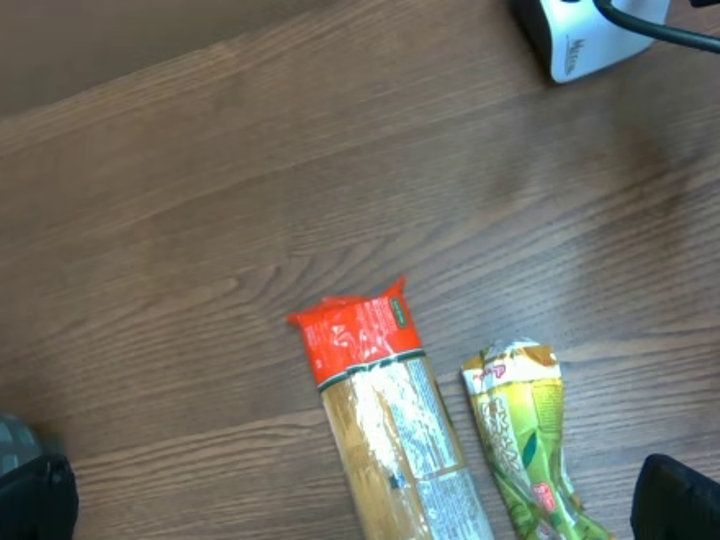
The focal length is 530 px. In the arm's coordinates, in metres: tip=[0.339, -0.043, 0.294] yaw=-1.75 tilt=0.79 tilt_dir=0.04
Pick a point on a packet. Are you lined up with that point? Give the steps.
Packet: pixel (421, 514)
Going straight down, the gripper lands at: (430, 471)
Offset right in the picture: about -0.006 m
Offset up in the picture: about -0.027 m
Picture right, in the arm's axes = (cos(yaw), sin(yaw)) = (cos(-1.75), sin(-1.75)) = (-0.178, -0.984)
Picture up, in the arm's axes = (-sin(yaw), cos(yaw)) = (0.984, -0.178)
Move = offset right * picture right + offset up * picture up = -0.006 * (-0.178, -0.984) + (-0.027) * (0.984, -0.178) = (-0.025, 0.011) m
Target = tip + move = (0.339, -0.043) + (-0.025, 0.011) = (0.314, -0.032) m
Length of the move = sqrt((-0.025)^2 + 0.011^2) = 0.027 m
Lined up (within 0.02 m)? 0.027 >= 0.02, so no
